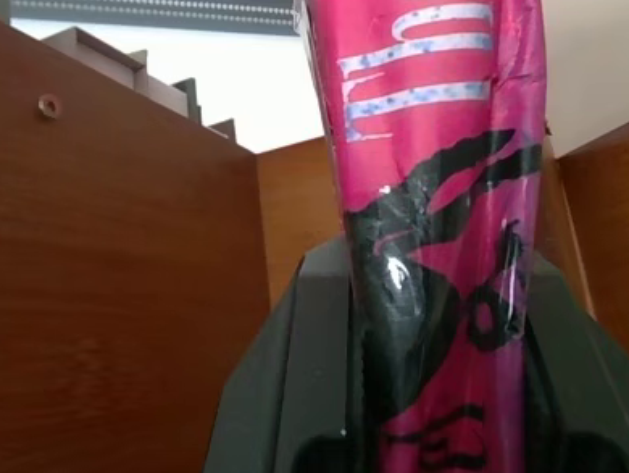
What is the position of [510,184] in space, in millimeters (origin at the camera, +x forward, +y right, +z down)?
(63, 20, -5)

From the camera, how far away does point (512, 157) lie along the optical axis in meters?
0.06

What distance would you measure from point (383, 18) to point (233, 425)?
0.144 feet

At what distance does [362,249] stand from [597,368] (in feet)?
0.09

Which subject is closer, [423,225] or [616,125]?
[423,225]

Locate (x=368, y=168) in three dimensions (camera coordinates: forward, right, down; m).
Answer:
(0.064, 0.006, -0.007)

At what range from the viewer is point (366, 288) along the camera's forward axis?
6.5 centimetres

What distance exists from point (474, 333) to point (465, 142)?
0.063 feet

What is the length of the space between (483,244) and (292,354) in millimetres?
23

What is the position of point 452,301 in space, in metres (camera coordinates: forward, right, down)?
(0.062, 0.014, 0.006)

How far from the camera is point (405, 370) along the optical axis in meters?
0.06

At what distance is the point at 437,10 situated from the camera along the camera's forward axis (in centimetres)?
6.4

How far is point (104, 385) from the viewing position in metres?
0.20

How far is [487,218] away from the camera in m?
0.06

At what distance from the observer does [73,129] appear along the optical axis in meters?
0.21

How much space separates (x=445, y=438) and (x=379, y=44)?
0.134ft

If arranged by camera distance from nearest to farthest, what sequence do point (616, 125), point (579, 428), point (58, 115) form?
point (579, 428) → point (58, 115) → point (616, 125)

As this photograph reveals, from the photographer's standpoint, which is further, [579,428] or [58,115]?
[58,115]

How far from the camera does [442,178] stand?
2.46 inches

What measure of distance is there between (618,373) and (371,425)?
0.03 metres

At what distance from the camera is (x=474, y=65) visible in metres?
0.06

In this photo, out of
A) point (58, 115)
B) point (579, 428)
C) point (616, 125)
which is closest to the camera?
point (579, 428)

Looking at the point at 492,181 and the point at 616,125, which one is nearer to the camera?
the point at 492,181
